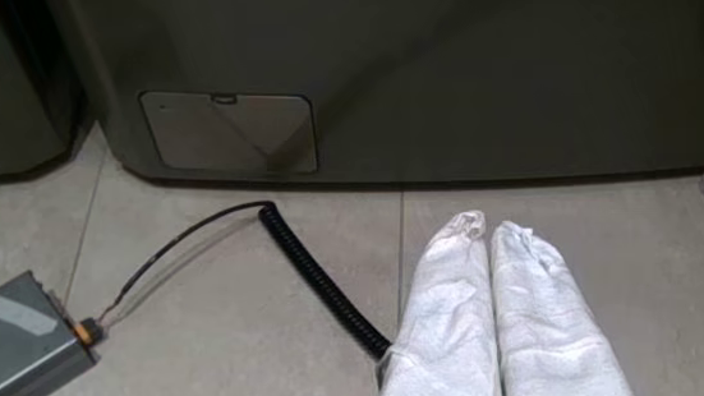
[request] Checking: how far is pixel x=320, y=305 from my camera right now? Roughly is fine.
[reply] 83 centimeters
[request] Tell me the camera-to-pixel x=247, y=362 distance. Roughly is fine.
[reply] 79 centimeters
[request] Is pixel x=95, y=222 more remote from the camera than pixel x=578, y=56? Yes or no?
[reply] yes
